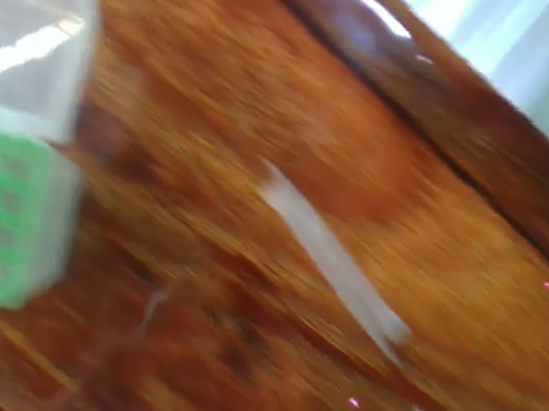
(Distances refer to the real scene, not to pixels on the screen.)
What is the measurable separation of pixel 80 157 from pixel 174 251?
0.304ft

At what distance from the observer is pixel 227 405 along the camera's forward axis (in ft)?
1.70

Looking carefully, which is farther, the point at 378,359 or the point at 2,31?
the point at 378,359

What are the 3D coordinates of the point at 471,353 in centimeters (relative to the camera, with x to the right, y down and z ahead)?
(14.2, 10.7, 53.2)

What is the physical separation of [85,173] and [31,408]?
0.17 meters

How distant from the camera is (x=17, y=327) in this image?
50.8cm

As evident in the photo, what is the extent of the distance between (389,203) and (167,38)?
19.7 centimetres

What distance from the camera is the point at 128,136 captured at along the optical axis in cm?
51.9

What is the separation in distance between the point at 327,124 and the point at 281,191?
0.192ft

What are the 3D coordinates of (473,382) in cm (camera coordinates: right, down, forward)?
(14.3, 12.8, 53.1)

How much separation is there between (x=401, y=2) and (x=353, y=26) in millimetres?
39

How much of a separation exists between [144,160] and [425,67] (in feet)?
0.70

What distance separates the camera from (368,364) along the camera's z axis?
0.53 metres

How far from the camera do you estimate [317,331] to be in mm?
524

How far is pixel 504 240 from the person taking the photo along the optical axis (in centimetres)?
53.7

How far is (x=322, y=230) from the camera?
0.53m

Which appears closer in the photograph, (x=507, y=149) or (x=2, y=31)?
(x=2, y=31)

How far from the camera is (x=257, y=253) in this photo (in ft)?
1.72

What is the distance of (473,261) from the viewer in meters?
0.54

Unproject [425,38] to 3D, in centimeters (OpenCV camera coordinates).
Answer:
(10.9, -12.1, 54.0)
